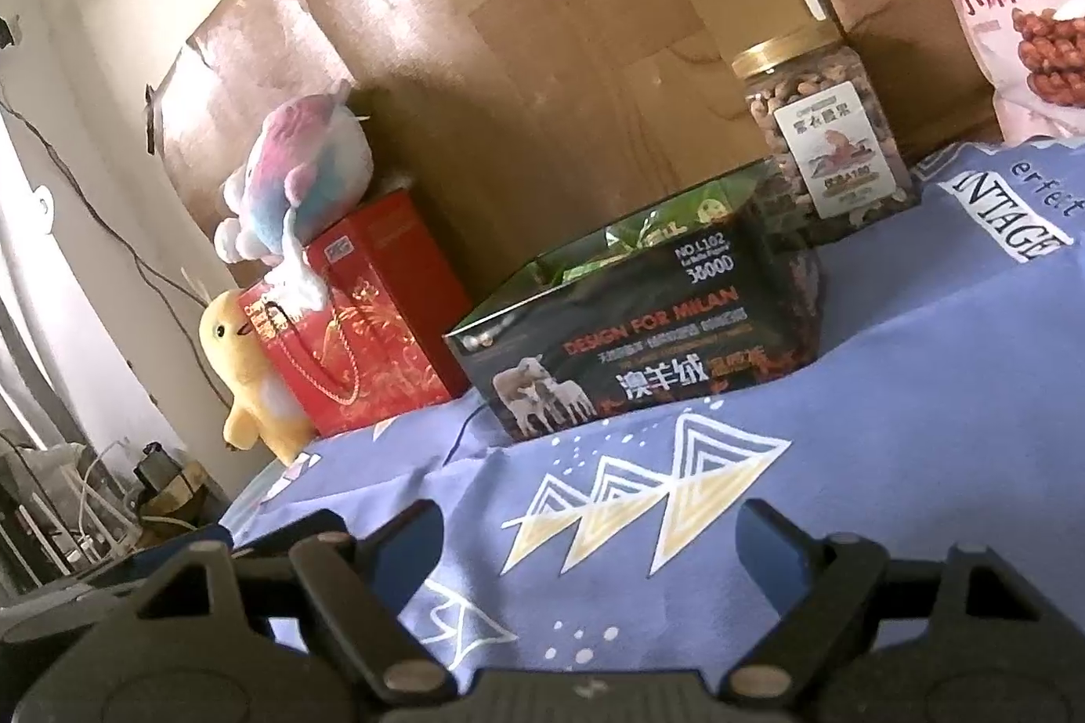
[request] Along the horizontal axis of the image, is the red gift bag at (x=365, y=360) left or right of the nut jar?
[reply] left
[request] The red gift bag at (x=365, y=360): which way does the blue cloth at (x=1039, y=410) have to move to get there, right or left?
[reply] left
[request] Which direction, right or left, gets the blue cloth at (x=1039, y=410) over to the dark box at (x=678, y=300)?
[reply] left
[request] Does sliding the red gift bag at (x=365, y=360) across to the nut jar bring it closer to the camera or take it farther from the camera?
[reply] closer
[request] If the gripper fingers can only open to 0.3 m, is the dark box at (x=678, y=300) narrow enough to fit between them? (yes/no)
[reply] yes
[request] quick depth q: does the blue cloth at (x=1039, y=410) need to go farther from the cam or closer to the cam to get to the red gift bag at (x=365, y=360)?
[reply] farther
